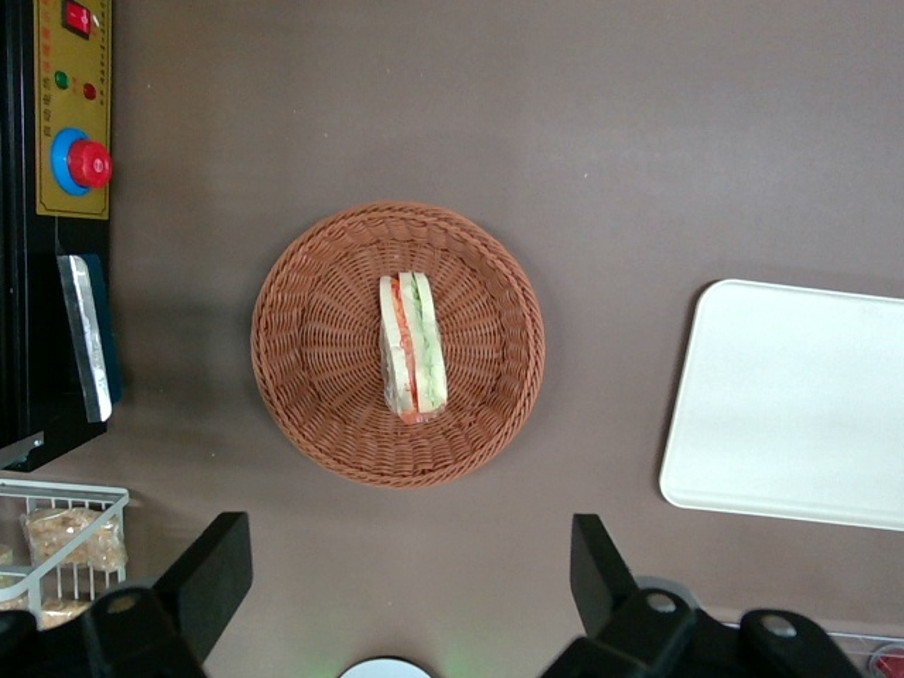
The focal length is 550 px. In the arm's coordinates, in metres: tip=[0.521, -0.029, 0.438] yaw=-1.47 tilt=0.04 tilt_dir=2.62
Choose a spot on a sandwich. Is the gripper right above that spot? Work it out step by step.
Sandwich: pixel (411, 349)
Spot straight below the gripper: (450, 317)
Error right in the image ≈ -0.034 m
Error up in the image ≈ -0.018 m
Image right, in the arm's axes = (cos(yaw), sin(yaw)) = (cos(-1.47), sin(-1.47)) = (0.101, -0.995)
Image up, in the arm's axes = (-sin(yaw), cos(yaw)) = (0.995, 0.101)
Move = error right * image right + error up * image up = -0.034 * (0.101, -0.995) + (-0.018) * (0.995, 0.101) = (-0.021, 0.032) m
Goal = tip + move = (0.521, -0.029) + (-0.021, 0.032) = (0.500, 0.003) m
Distance to move = sqrt((-0.021)^2 + 0.032^2) = 0.038 m
Lined up (within 0.02 m)? 0.038 >= 0.02, so no
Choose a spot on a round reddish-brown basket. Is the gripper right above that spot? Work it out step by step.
Round reddish-brown basket: pixel (312, 410)
Spot straight below the gripper: (450, 317)
Error right in the image ≈ -0.149 m
Error up in the image ≈ -0.098 m
Image right, in the arm's axes = (cos(yaw), sin(yaw)) = (cos(-1.47), sin(-1.47)) = (0.101, -0.995)
Image up, in the arm's axes = (-sin(yaw), cos(yaw)) = (0.995, 0.101)
Move = error right * image right + error up * image up = -0.149 * (0.101, -0.995) + (-0.098) * (0.995, 0.101) = (-0.113, 0.138) m
Goal = tip + move = (0.521, -0.029) + (-0.113, 0.138) = (0.408, 0.109) m
Distance to move = sqrt((-0.113)^2 + 0.138^2) = 0.178 m
Lined up (within 0.02 m)? 0.178 >= 0.02, so no
